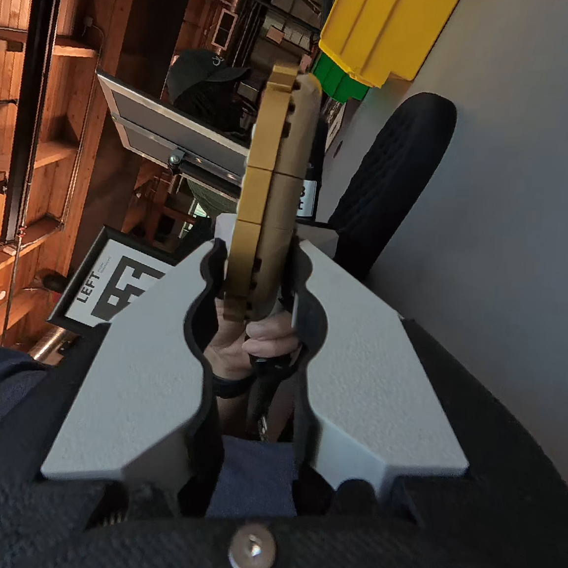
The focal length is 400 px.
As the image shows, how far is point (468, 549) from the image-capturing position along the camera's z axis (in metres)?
0.056

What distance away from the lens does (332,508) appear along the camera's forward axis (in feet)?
0.196

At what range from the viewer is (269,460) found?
0.870 feet

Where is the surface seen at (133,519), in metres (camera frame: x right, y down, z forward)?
(-0.022, 0.034, 0.056)

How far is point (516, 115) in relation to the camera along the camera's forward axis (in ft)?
0.632

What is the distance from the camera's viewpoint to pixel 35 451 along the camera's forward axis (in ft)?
0.211

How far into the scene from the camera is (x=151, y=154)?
84.5 centimetres

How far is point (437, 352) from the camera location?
0.088 meters

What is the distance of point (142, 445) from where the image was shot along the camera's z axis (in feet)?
0.216

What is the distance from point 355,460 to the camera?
0.223ft
